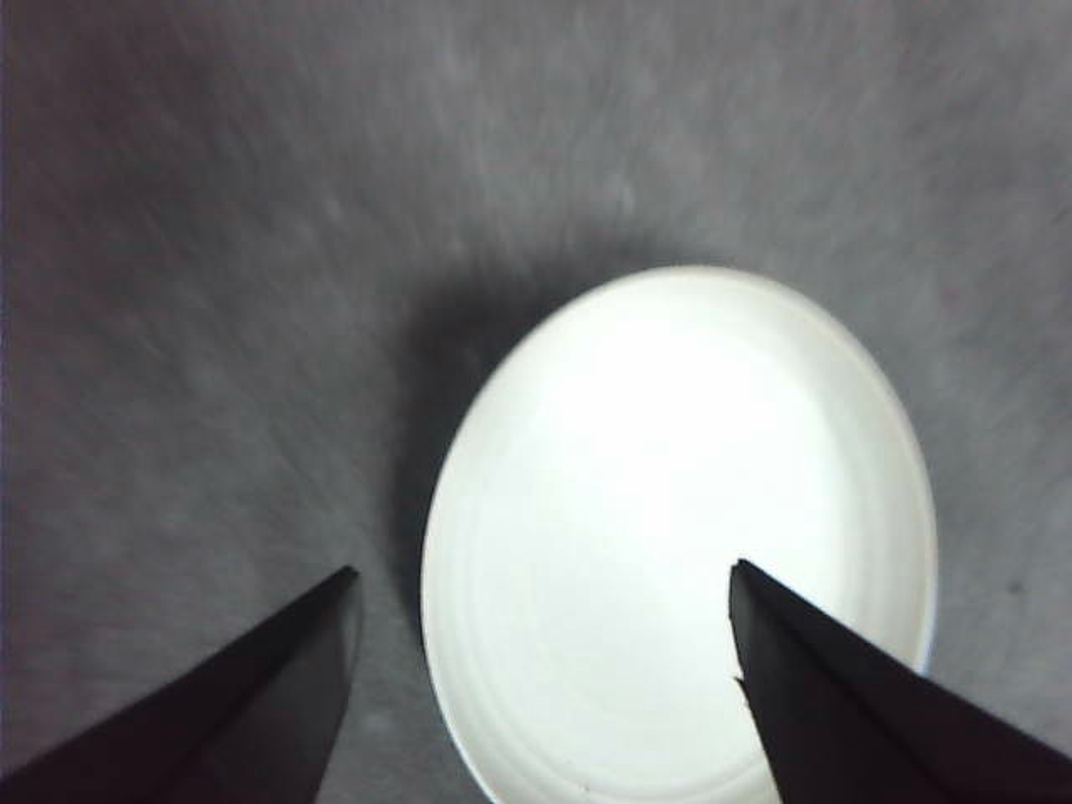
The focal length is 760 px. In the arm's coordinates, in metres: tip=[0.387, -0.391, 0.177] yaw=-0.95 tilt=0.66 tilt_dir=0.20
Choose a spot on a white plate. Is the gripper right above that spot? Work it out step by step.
White plate: at (670, 538)
Spot straight below the gripper: (436, 585)
Offset right in the image ≈ 0.091 m
Offset up in the image ≈ 0.017 m
Image right, in the arm's axes = (cos(yaw), sin(yaw)) = (cos(-0.95), sin(-0.95)) = (0.582, -0.813)
Image up, in the arm's axes = (-sin(yaw), cos(yaw)) = (0.813, 0.582)
Move = offset right * image right + offset up * image up = 0.091 * (0.582, -0.813) + 0.017 * (0.813, 0.582) = (0.067, -0.064) m
Target = tip + move = (0.387, -0.391) + (0.067, -0.064) = (0.454, -0.455) m
Length of the move = sqrt(0.067^2 + (-0.064)^2) = 0.093 m
Lined up (within 0.02 m)? 0.093 >= 0.02, so no
